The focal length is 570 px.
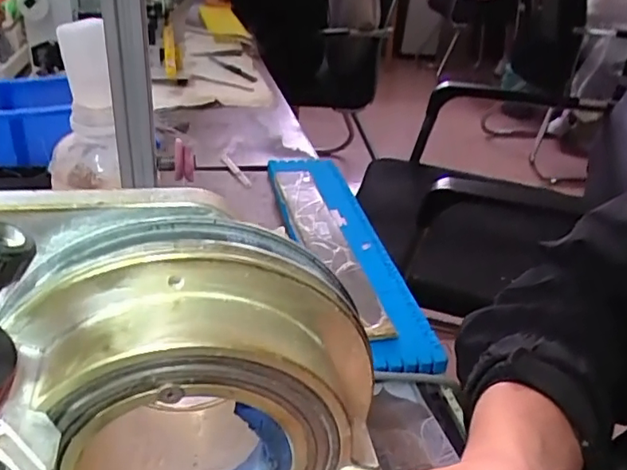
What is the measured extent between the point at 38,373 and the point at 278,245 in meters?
0.075

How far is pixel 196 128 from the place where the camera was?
728 mm

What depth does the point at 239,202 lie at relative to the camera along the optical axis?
0.593 metres

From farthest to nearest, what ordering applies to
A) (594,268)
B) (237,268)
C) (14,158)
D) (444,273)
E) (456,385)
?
1. (444,273)
2. (14,158)
3. (456,385)
4. (594,268)
5. (237,268)

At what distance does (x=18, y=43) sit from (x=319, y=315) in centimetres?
80.2

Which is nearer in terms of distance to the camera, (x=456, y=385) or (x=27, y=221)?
(x=27, y=221)

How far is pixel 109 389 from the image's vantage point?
0.464 ft

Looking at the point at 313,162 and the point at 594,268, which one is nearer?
the point at 594,268

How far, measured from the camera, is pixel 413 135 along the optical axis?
2.421m

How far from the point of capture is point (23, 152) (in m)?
0.540

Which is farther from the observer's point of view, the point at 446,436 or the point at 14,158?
the point at 14,158

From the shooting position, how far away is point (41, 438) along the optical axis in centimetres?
13.4

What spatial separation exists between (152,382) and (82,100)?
0.273 meters

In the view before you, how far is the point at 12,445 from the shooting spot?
0.421 ft

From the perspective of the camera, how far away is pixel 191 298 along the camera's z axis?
0.508 feet

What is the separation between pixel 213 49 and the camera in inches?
34.35

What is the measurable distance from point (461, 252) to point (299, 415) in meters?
0.737

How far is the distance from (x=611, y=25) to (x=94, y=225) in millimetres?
2196

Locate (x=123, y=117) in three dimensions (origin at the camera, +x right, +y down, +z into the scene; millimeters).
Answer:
(-103, -64, 305)

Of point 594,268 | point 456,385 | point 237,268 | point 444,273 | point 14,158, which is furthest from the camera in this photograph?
point 444,273

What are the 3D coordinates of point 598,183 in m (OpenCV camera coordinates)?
(0.522, -0.094, 1.054)

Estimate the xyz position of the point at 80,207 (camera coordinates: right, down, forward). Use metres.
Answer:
(-0.066, -0.008, 0.160)

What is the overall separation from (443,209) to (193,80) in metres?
0.403
